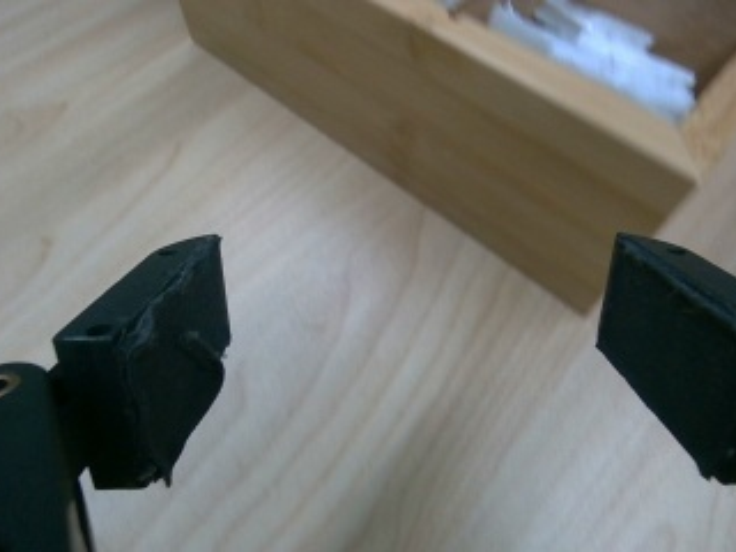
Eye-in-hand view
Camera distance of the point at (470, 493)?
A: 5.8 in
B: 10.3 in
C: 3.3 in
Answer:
A
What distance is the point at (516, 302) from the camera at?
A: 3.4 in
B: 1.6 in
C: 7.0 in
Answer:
C
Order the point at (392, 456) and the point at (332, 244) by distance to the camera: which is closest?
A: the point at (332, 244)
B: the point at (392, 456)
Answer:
B
